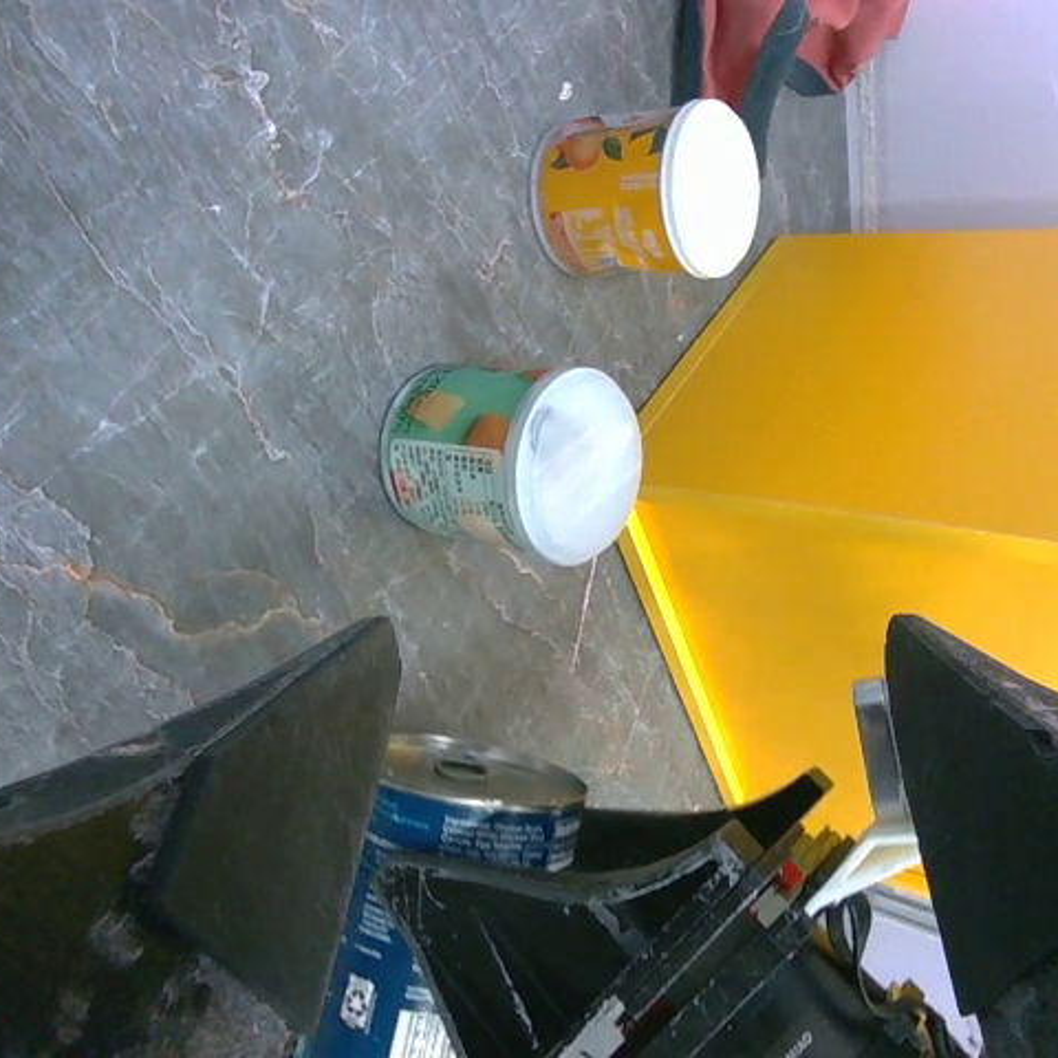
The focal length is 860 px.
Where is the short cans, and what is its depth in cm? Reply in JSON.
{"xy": [516, 463], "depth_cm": 27.0}
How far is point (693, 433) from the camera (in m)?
0.420
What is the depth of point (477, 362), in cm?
34.2
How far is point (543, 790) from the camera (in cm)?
30.0
